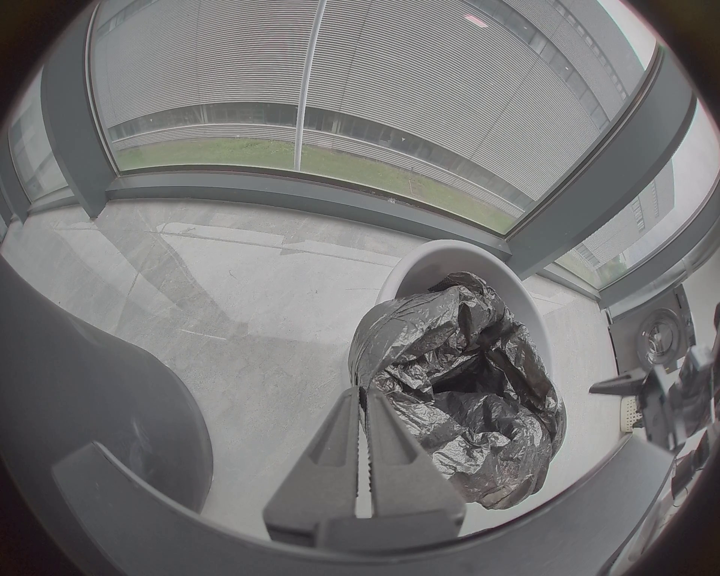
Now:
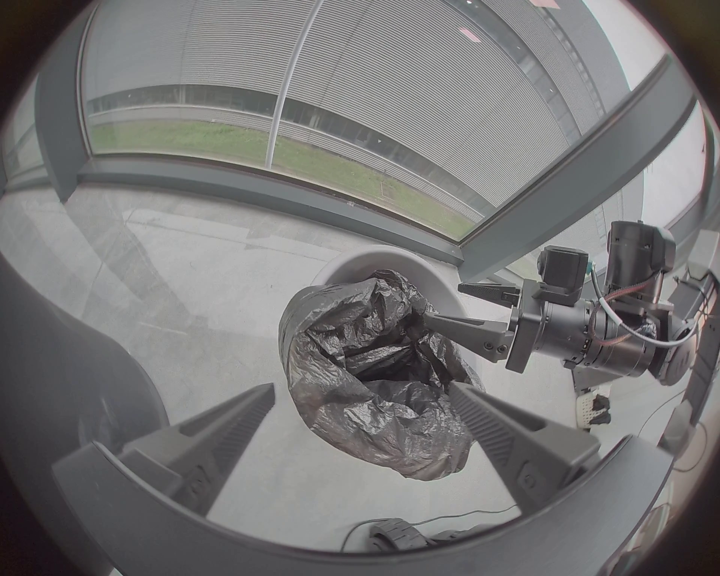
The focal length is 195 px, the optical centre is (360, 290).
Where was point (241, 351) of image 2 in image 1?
[287, 361]
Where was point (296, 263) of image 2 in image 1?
[340, 265]
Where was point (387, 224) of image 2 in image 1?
[430, 220]
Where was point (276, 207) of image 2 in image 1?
[314, 209]
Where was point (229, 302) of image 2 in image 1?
[272, 310]
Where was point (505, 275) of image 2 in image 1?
[554, 269]
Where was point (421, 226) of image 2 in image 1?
[464, 220]
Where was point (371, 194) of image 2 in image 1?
[411, 189]
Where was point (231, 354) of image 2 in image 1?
[277, 365]
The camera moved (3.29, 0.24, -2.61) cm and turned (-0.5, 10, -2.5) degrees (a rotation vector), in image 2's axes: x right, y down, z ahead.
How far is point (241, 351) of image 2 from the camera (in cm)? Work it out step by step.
Same point in image 1: (287, 361)
Lens distortion: too large to triangulate
Estimated depth ≈ 31.1 cm
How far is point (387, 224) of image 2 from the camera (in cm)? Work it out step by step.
Same point in image 1: (430, 220)
Lens distortion: small
Without the rotation = (430, 220) rotated by (0.5, -10, 2.5) degrees = (396, 224)
Disparity in x = 396 - 387 = 9 px, too small to triangulate
Estimated depth ≈ 57.7 cm
